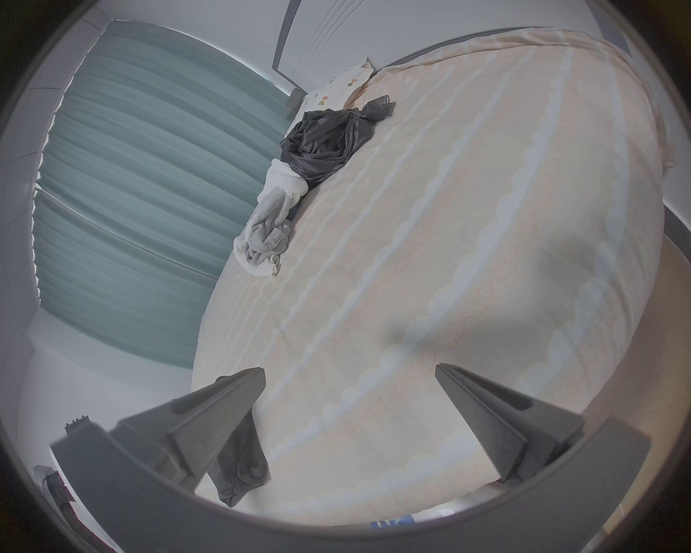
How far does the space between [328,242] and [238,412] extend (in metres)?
0.236

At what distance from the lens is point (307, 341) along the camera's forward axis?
8.74 inches

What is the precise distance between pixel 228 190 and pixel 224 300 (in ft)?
3.399

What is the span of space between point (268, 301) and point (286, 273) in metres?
0.071

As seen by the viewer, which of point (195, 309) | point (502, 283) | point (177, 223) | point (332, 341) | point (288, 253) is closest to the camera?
point (502, 283)

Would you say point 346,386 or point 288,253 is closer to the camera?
point 346,386

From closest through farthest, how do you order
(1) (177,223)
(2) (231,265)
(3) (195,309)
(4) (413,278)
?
(4) (413,278) < (2) (231,265) < (1) (177,223) < (3) (195,309)

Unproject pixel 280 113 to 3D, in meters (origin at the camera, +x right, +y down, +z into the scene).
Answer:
(-0.523, -1.311, 1.160)

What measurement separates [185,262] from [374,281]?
1935 millimetres

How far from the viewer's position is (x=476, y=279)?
0.364ft

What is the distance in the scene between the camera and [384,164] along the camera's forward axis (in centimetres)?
24.3

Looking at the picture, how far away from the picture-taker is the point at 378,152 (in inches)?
10.47

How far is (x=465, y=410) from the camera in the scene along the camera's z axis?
0.060m

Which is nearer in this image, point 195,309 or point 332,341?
point 332,341

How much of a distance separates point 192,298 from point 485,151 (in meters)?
2.273

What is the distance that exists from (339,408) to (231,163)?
1.703 meters

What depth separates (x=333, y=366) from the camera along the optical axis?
17.7 cm

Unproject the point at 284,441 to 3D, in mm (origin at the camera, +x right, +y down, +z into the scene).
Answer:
(-76, 207, 182)

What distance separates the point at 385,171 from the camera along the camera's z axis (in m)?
0.232

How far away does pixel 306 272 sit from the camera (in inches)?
11.24

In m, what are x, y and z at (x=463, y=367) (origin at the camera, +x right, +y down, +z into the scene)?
(0.075, 0.056, 0.098)

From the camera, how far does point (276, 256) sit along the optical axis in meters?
0.395
